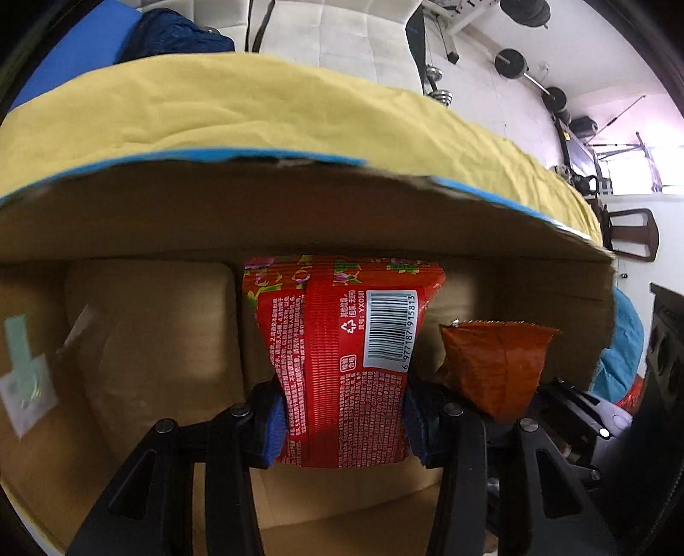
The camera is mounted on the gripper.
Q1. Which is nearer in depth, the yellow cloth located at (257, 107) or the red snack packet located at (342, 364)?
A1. the red snack packet

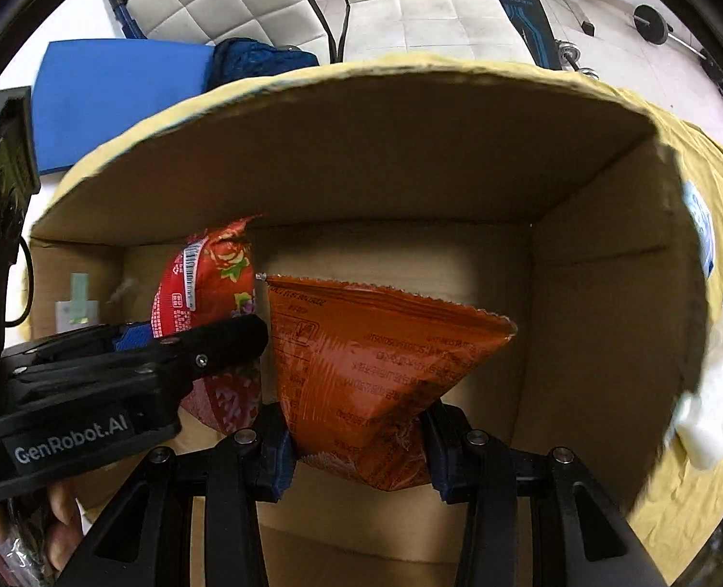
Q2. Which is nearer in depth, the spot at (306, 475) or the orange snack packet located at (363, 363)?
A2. the orange snack packet located at (363, 363)

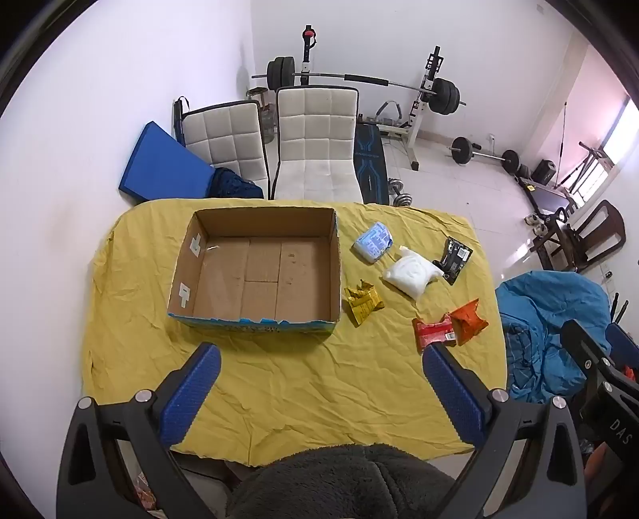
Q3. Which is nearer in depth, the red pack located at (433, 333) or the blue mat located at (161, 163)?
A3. the red pack

